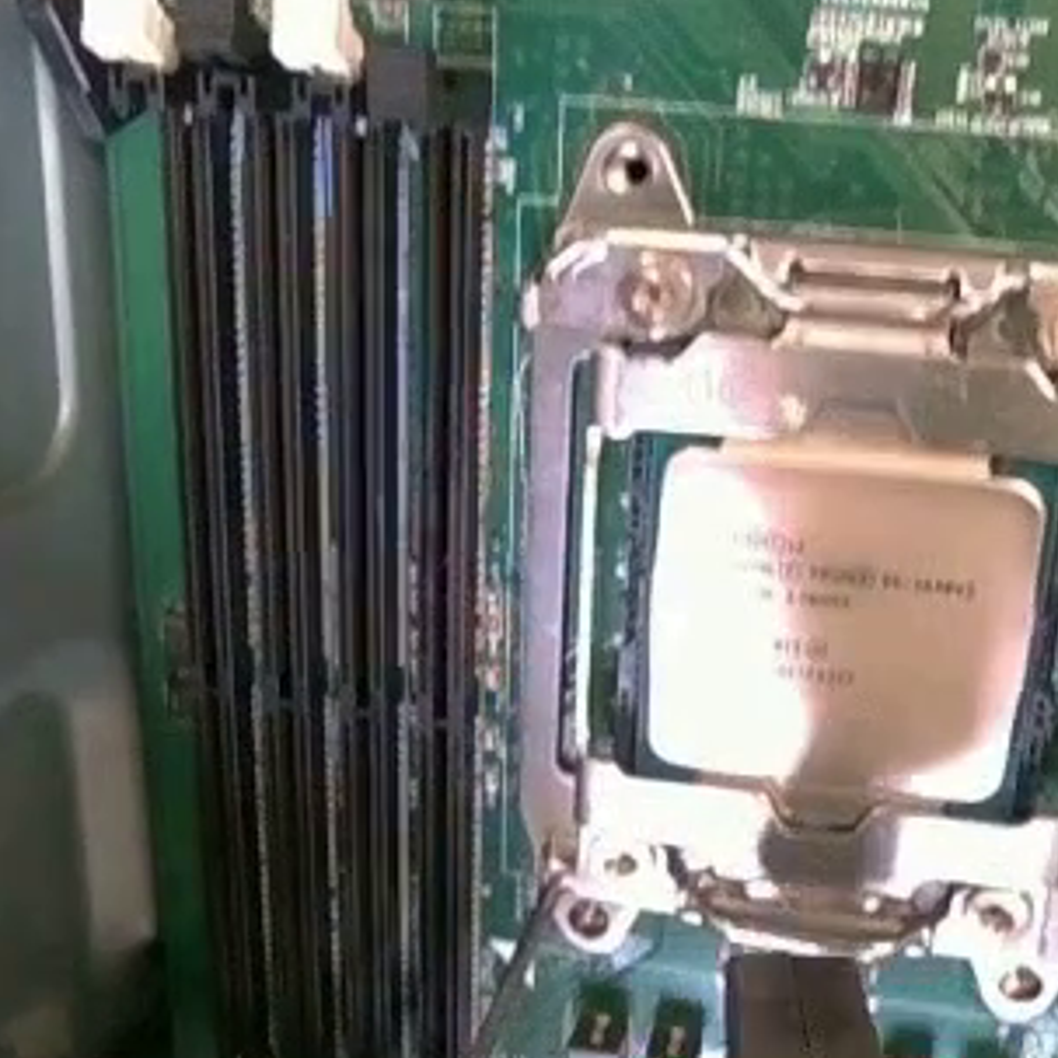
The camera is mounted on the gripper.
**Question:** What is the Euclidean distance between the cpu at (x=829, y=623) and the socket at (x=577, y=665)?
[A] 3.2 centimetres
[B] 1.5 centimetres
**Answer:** A

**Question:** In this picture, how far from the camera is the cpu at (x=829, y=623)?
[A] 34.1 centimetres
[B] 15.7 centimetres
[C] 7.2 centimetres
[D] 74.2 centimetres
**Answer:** B

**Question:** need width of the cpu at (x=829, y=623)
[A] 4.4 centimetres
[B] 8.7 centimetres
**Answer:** A

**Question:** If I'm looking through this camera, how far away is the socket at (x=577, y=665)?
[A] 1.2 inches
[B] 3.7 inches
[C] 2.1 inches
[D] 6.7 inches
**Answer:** D

